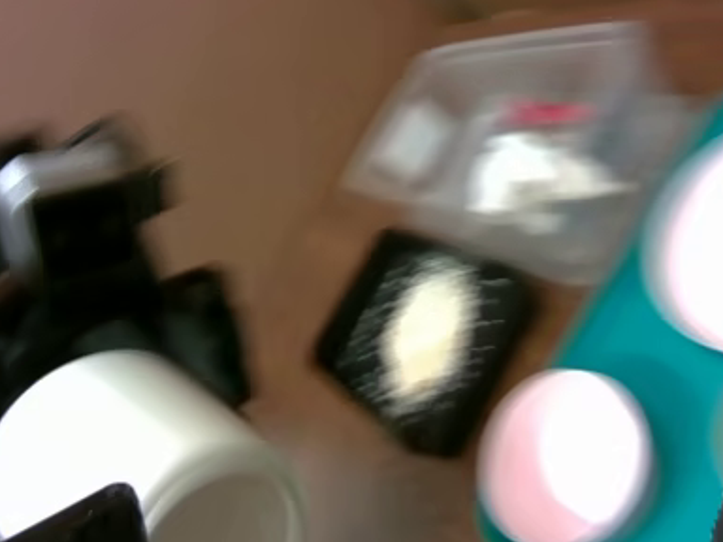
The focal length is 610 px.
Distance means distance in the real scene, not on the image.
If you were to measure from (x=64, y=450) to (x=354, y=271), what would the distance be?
2.088 feet

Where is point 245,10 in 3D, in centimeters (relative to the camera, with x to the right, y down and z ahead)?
(-16.3, -37.4, 91.1)

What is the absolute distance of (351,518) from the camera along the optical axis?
590mm

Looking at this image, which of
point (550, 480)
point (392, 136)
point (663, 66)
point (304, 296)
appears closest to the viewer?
point (550, 480)

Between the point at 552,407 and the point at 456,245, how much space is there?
269 mm

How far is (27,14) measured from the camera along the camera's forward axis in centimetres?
80.9

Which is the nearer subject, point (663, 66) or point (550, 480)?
point (550, 480)

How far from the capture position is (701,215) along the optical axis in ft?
1.42

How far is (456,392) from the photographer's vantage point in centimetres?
55.0

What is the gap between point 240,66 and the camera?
92.1 cm

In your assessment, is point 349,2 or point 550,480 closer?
point 550,480

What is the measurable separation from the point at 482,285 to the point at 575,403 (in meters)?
0.20

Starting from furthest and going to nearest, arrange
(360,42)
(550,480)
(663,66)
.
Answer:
(360,42) > (663,66) > (550,480)

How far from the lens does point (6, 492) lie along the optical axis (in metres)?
0.18

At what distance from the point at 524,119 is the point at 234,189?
495mm

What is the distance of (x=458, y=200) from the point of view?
0.70m

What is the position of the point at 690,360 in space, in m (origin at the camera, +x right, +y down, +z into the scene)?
(0.223, 0.060, 0.391)

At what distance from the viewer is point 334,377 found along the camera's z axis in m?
0.72

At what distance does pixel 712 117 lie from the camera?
0.46 m

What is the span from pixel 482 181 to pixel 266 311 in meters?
0.49

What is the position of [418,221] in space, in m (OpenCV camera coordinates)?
(0.072, -0.060, 0.743)

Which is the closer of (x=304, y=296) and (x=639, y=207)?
(x=639, y=207)

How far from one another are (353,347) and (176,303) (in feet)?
1.50
